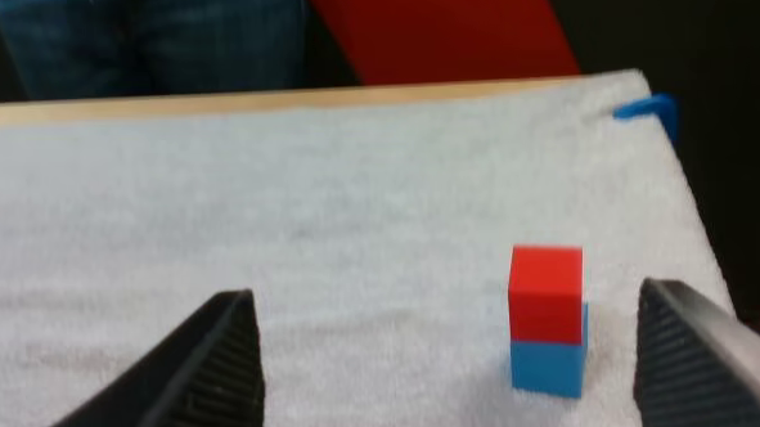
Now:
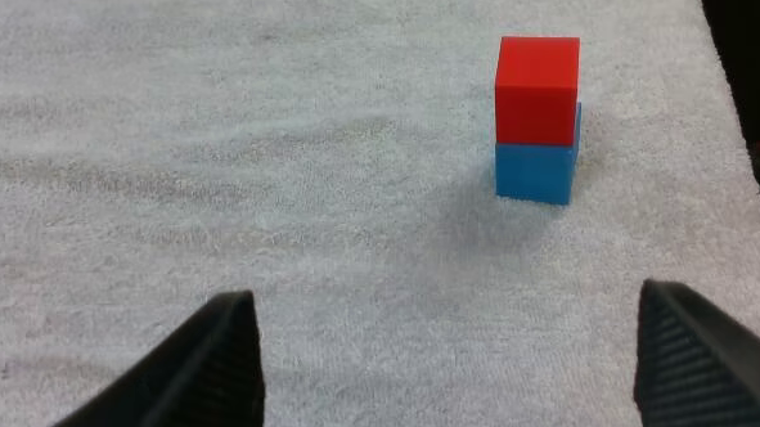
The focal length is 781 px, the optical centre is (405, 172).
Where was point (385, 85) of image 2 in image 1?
[408, 280]
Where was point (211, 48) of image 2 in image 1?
[251, 244]
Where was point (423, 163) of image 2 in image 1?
[444, 356]
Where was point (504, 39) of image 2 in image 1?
[515, 248]
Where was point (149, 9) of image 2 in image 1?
[197, 207]
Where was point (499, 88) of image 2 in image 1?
[511, 292]
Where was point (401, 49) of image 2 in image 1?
[423, 246]
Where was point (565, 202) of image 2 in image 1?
[577, 396]
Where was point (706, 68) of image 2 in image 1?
[703, 268]
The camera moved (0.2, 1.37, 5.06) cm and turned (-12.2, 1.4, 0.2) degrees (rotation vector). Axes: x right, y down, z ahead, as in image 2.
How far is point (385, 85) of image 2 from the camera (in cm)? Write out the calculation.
Same point in image 1: (408, 280)
Lens distortion: small
With the camera's turn undone = (408, 280) rotated by (12.2, -1.4, -0.2) degrees = (389, 113)
Disparity in y = 113 − 85 = 28 px
Pixels from centre = 113 − 172 = -59 px
Depth = (focal length × move down − pixels from centre × move ahead) ÷ disparity = (781 × 1.37 − (-59) × 5.06) ÷ 28 = (1069.97 − (-298.54)) ÷ 28 = 1368.51 ÷ 28 = 48.9 cm
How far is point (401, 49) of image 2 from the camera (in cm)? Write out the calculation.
Same point in image 1: (423, 246)
Lens distortion: small
With the camera's turn undone = (423, 246) rotated by (12.2, -1.4, -0.2) degrees = (404, 79)
Disparity in y = 79 − 49 = 30 px
Pixels from centre = 79 − 172 = -93 px
Depth = (focal length × move down − pixels from centre × move ahead) ÷ disparity = (781 × 1.37 − (-93) × 5.06) ÷ 30 = (1069.97 − (-470.58)) ÷ 30 = 1540.55 ÷ 30 = 51.4 cm
